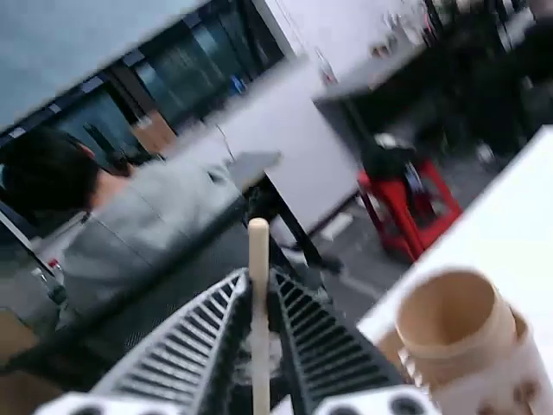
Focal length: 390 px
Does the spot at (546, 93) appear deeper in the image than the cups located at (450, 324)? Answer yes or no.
Yes.
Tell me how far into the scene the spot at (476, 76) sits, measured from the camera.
Roughly 1871 mm from the viewpoint.
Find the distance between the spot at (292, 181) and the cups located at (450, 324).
About 2153 mm, straight-line.
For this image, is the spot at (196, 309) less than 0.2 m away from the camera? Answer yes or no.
Yes.
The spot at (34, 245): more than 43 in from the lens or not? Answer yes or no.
Yes.
